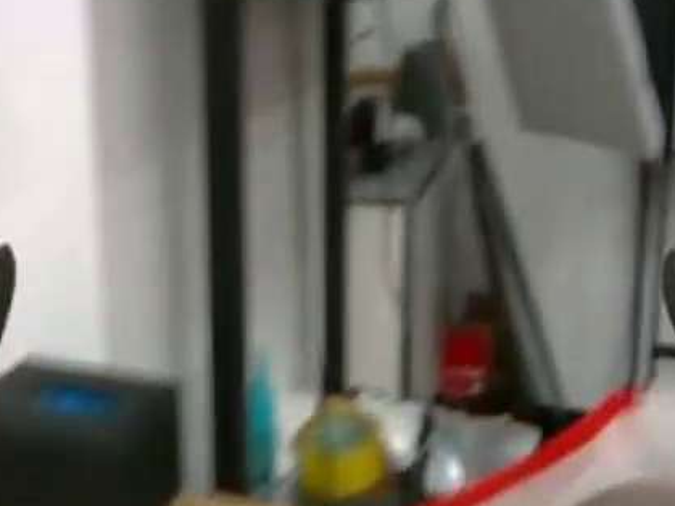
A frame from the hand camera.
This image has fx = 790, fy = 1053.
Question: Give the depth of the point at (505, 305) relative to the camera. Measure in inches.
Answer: 114.1

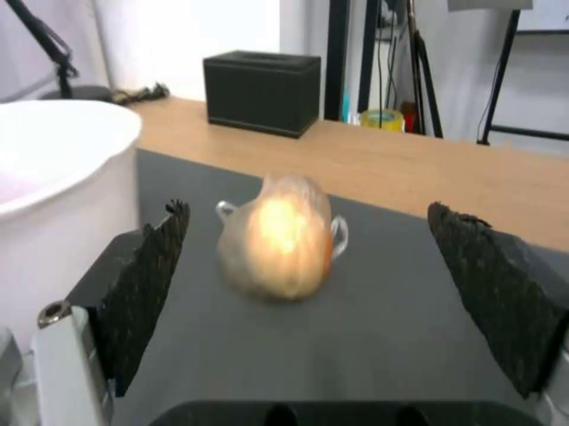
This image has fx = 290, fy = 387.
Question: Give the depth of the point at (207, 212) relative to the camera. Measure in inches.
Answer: 13.3

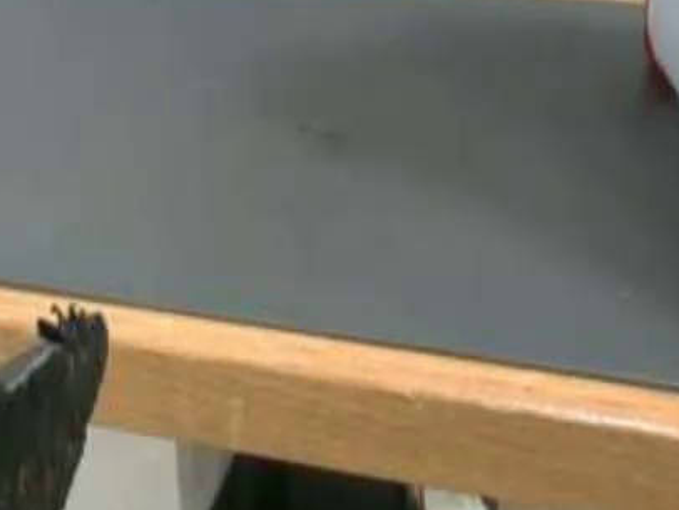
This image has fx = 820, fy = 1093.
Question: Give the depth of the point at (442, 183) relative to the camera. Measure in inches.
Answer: 12.7

